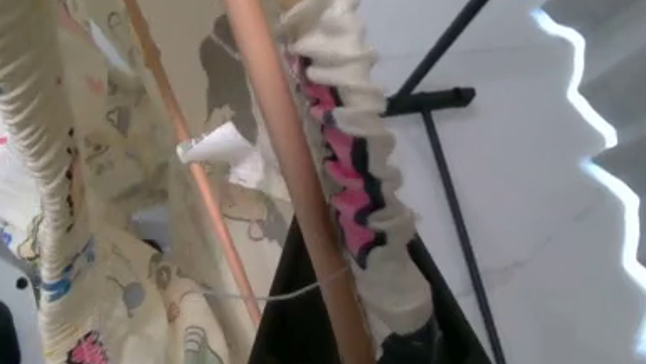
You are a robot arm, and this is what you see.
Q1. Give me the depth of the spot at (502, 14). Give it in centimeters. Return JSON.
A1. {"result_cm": 139.5}

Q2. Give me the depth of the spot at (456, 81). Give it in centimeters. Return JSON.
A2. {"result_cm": 130.2}

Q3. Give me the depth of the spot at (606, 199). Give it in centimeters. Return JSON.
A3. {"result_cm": 130.6}

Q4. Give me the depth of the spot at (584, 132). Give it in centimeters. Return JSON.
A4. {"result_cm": 135.0}

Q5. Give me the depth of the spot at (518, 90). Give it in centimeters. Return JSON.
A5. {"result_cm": 133.9}

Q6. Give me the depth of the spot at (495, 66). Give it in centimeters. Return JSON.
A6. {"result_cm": 134.2}

